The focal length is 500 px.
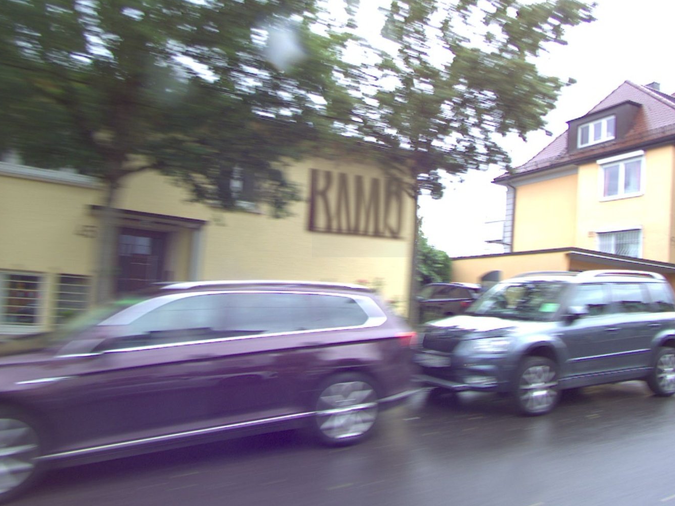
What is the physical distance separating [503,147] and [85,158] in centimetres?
735

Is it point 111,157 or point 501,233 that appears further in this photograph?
point 501,233

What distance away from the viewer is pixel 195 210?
11.2m

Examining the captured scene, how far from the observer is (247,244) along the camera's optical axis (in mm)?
11729

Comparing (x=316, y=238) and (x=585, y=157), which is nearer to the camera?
(x=316, y=238)

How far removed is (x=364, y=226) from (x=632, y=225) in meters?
13.0

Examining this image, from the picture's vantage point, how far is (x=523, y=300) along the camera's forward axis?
7905 mm

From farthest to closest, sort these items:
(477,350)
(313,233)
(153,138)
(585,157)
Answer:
1. (585,157)
2. (313,233)
3. (153,138)
4. (477,350)

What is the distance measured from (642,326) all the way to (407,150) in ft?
16.2

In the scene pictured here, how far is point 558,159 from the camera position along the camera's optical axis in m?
24.6

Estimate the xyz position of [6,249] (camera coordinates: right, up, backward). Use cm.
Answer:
(-635, 7, -940)

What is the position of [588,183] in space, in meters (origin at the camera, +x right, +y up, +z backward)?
(11.04, 2.91, -22.43)

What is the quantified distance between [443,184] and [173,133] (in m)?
5.51

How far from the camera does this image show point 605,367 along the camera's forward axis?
6479 millimetres

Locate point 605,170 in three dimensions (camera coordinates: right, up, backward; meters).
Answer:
(12.35, 3.63, -23.56)

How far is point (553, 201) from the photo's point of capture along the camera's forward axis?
25.2 meters

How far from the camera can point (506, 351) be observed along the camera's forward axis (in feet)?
18.3

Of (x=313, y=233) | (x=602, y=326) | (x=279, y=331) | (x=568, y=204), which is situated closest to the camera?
(x=279, y=331)

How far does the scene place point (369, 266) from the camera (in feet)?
43.7

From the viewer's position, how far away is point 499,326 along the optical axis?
18.9ft

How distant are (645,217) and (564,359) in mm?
16892

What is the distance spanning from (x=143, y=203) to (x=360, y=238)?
216 inches

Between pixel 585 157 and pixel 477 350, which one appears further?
pixel 585 157
